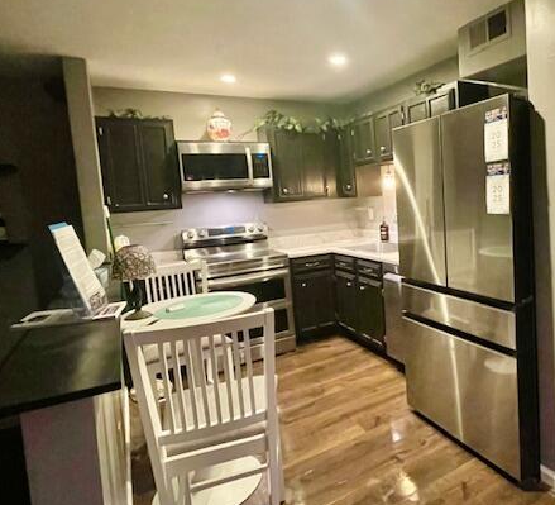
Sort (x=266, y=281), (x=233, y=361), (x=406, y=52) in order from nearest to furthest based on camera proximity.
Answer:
(x=233, y=361) → (x=406, y=52) → (x=266, y=281)

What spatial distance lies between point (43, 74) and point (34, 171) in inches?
32.1

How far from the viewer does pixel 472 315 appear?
1.78m

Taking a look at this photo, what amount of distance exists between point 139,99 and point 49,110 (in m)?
0.74

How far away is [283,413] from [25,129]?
315 cm

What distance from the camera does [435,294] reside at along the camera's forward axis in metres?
2.01

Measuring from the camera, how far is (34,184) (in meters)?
3.35

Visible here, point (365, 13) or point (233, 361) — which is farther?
point (365, 13)

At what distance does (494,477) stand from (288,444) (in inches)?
43.8

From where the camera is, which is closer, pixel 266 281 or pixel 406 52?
pixel 406 52

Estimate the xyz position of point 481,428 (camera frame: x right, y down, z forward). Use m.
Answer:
(1.07, 0.91, 1.85)

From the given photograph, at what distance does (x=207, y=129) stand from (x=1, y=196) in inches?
69.4

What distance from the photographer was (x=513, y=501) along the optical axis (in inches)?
64.7

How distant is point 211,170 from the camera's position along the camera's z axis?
3531 millimetres

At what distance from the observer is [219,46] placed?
254 cm

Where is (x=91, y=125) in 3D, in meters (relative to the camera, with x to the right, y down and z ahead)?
(-1.37, -0.97, 2.84)

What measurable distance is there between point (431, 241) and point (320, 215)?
2.38 meters

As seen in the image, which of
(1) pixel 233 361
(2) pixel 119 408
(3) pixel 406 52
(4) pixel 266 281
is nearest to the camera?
(1) pixel 233 361

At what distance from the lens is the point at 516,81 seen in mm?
2200

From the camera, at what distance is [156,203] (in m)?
3.46

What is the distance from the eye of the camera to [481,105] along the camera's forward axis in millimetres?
1554

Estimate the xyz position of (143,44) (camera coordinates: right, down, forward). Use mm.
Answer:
(-905, -1445, 2525)
